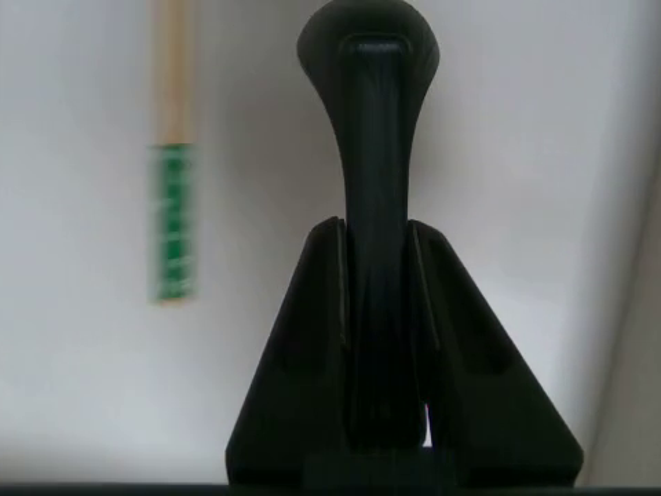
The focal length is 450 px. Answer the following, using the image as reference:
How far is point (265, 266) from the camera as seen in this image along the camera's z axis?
0.770 feet

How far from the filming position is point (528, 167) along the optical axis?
234 millimetres

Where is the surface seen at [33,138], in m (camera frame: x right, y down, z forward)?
(-0.144, -0.053, 0.220)

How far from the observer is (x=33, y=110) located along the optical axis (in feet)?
0.72

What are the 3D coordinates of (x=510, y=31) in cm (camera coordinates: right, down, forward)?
(8.8, -10.6, 21.6)

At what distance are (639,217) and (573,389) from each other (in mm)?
96

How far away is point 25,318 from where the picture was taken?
233 millimetres

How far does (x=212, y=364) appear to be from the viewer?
0.777 ft

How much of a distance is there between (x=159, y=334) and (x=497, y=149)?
201mm

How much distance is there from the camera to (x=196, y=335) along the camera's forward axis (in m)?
0.24

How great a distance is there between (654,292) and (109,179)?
0.27 metres

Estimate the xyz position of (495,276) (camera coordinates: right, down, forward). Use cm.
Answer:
(8.9, 1.5, 23.9)

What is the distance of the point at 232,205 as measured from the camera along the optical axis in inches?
9.13

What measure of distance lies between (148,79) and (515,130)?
18.8 cm

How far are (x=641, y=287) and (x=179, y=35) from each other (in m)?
0.25

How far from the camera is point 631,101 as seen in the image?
224mm

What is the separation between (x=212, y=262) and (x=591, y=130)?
20.8cm

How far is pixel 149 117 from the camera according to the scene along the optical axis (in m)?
0.23
